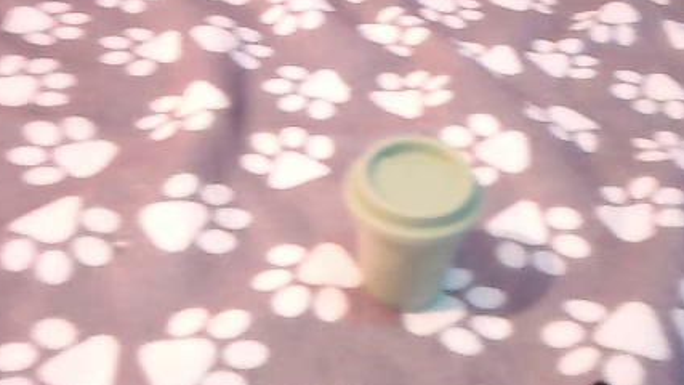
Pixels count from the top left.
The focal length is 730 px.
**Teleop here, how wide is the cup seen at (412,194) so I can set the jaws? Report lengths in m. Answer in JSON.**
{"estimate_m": 0.033}

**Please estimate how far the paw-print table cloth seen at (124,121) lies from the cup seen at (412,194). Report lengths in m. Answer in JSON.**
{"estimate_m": 0.130}

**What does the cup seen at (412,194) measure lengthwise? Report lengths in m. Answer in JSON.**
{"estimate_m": 0.047}

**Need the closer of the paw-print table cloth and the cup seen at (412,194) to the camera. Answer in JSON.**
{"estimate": "cup"}

